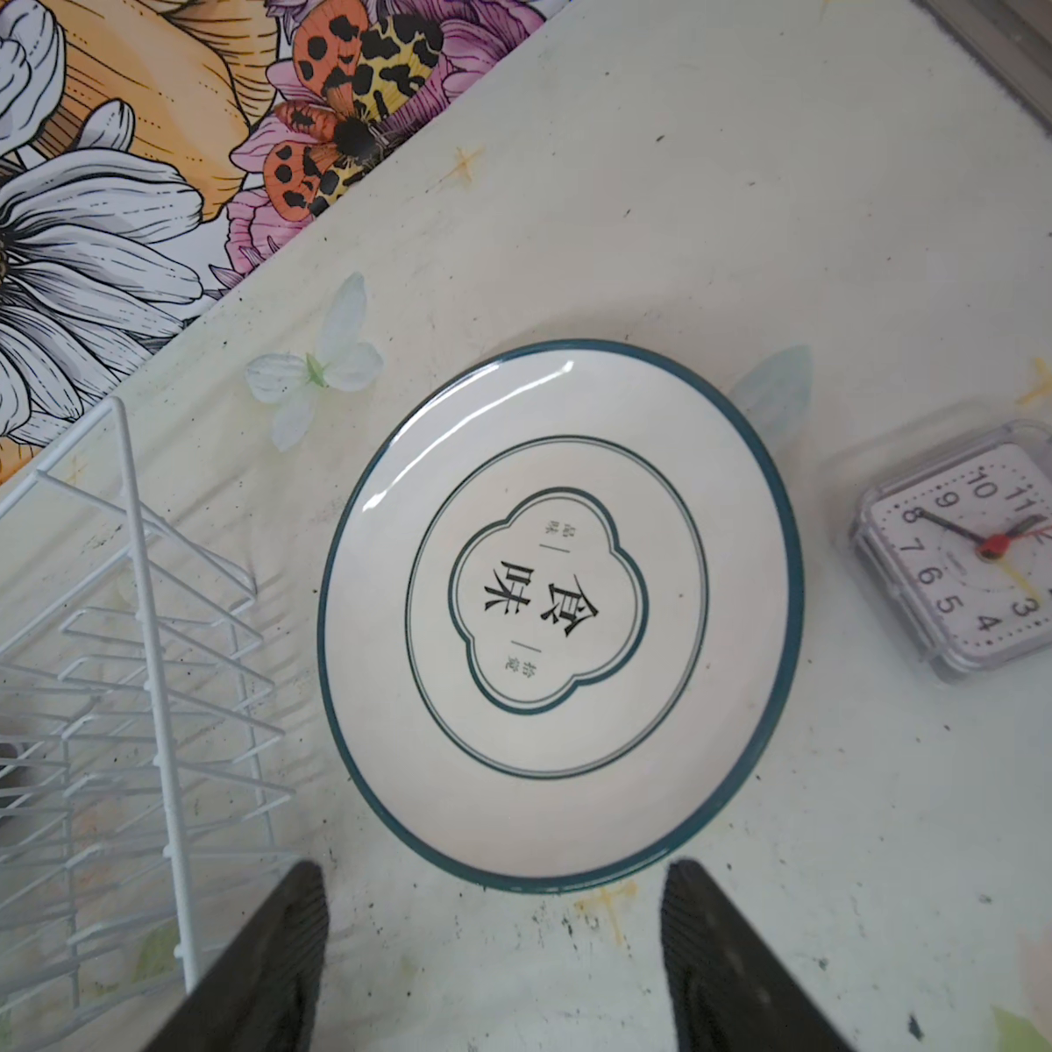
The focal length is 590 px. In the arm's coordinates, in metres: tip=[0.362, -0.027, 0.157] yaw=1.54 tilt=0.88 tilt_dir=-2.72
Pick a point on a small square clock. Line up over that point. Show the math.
Small square clock: at (1009, 553)
Where the gripper would land: (649, 819)
Offset right in the image ≈ 0.109 m
Offset up in the image ≈ 0.071 m
Image right, in the arm's axes = (cos(yaw), sin(yaw)) = (cos(1.54), sin(1.54)) = (0.031, 1.000)
Image up, in the arm's axes = (-sin(yaw), cos(yaw)) = (-1.000, 0.031)
Move = offset right · image right + offset up · image up = 0.109 · (0.031, 1.000) + 0.071 · (-1.000, 0.031) = (-0.068, 0.111) m
New position = tip + move = (0.362, -0.027) + (-0.068, 0.111) = (0.294, 0.084) m
Length of the move = √((-0.068)² + 0.111²) = 0.130 m
Lined up before moving (within 0.02 m)? 0.130 ≥ 0.02, so no
